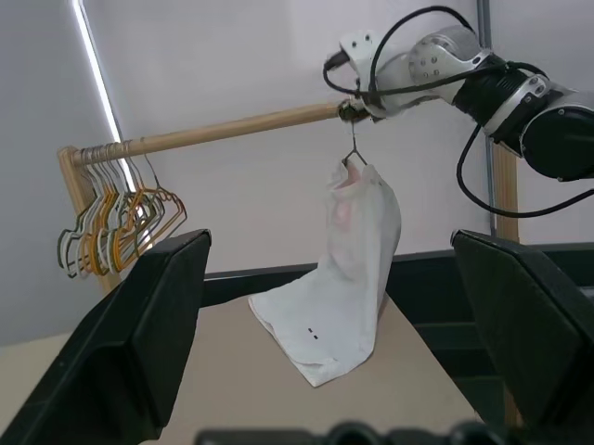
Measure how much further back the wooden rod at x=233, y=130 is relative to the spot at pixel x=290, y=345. 17.0 cm
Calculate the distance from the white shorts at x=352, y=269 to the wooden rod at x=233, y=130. 33.9 cm
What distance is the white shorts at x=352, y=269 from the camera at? 59.3 cm
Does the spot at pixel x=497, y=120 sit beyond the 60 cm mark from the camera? no
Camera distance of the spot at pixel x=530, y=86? 31.2 cm
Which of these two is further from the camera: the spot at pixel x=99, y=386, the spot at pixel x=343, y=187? the spot at pixel x=343, y=187
